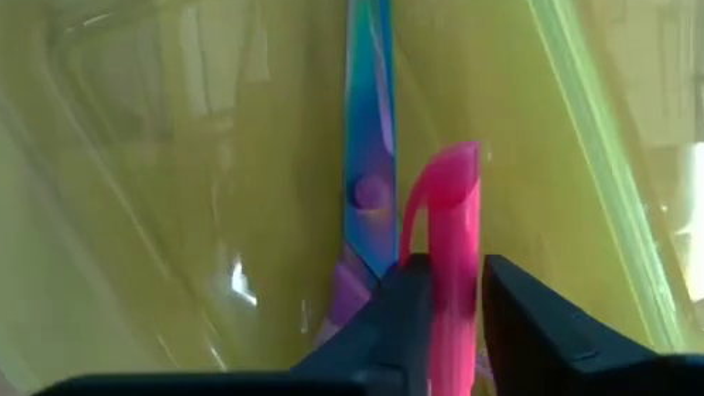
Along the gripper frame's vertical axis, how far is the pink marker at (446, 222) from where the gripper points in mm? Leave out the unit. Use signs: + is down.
-14
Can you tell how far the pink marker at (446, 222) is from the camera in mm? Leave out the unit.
102
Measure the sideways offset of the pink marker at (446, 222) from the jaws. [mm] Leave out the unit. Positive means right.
-3
